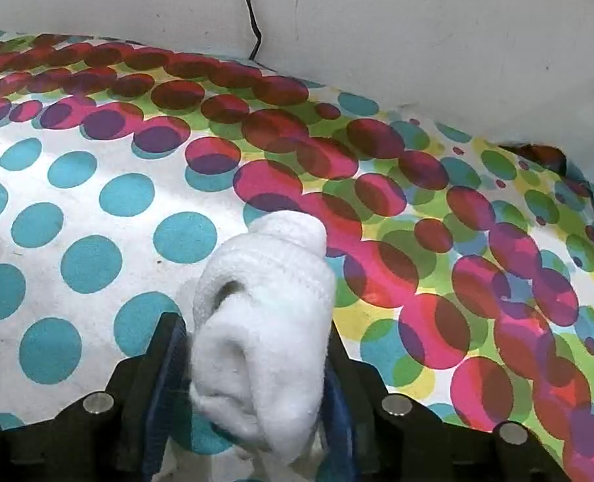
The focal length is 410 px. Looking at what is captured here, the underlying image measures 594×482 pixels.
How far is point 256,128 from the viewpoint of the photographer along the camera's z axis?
0.637 ft

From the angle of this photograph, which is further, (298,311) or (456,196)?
(456,196)

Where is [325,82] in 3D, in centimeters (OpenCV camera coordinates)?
(1.9, -9.6, 23.2)

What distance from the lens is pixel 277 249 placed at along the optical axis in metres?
0.10

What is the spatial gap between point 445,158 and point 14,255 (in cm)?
21.0

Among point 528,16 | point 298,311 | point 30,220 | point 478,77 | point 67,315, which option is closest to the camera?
point 298,311

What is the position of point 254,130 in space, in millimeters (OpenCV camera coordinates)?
(-20, -55, 193)

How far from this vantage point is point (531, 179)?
0.21m

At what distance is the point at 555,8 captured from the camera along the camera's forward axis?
15.4 centimetres

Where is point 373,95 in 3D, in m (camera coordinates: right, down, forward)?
(0.047, -0.086, 0.229)

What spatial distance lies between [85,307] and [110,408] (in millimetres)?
65

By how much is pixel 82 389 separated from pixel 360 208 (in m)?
0.13

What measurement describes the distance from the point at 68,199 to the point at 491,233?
0.19 metres

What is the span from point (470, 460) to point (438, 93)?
0.20 m

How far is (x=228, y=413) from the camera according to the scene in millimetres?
93

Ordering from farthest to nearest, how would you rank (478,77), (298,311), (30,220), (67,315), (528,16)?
(478,77)
(528,16)
(30,220)
(67,315)
(298,311)

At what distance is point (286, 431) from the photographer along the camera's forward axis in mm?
84

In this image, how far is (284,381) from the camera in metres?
0.09

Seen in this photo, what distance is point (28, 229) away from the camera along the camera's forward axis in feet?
0.46

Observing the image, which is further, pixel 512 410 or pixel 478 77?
pixel 478 77

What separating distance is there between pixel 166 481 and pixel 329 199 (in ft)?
0.41

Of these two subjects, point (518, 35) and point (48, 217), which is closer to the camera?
point (48, 217)

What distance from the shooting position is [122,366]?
0.09 metres
